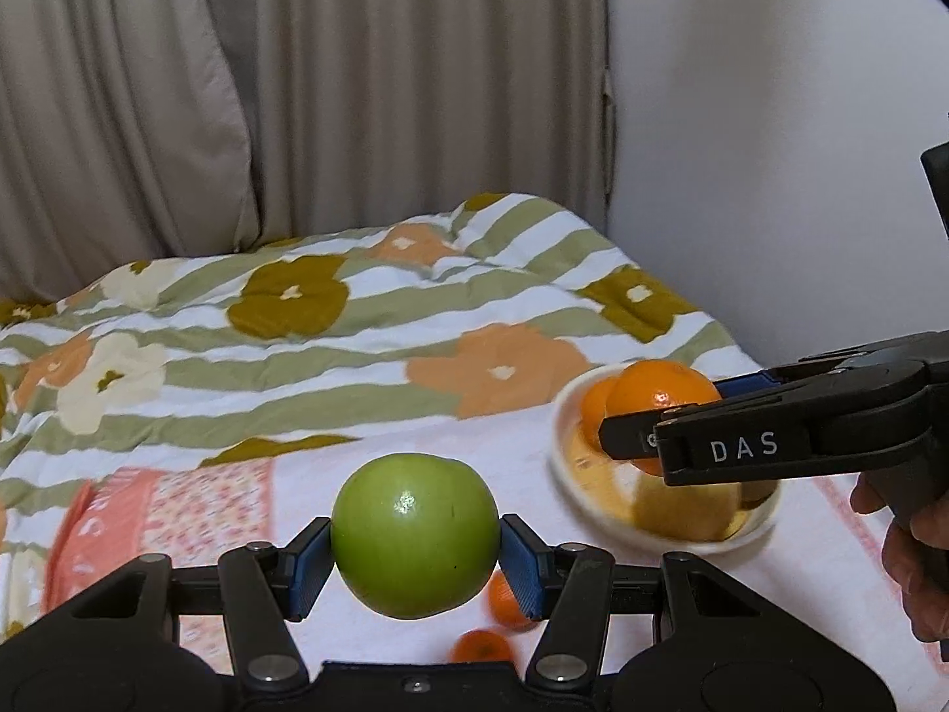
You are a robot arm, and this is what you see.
[request] How wide do my fingers need to spread to hold the green apple, in centimeters? Round it.
[reply] Roughly 5 centimeters
[request] So how far away from us is the bed sheet @ <419, 323> in this picture, in centimeters? Round it.
[reply] Roughly 85 centimeters
[request] The white plate and the green apple: which one is nearer to the camera?
[reply] The green apple
[request] What is the Euclidean distance between the green apple @ <416, 536> and the white plate @ <758, 524>, in centimeters? Round it.
[reply] Roughly 28 centimeters
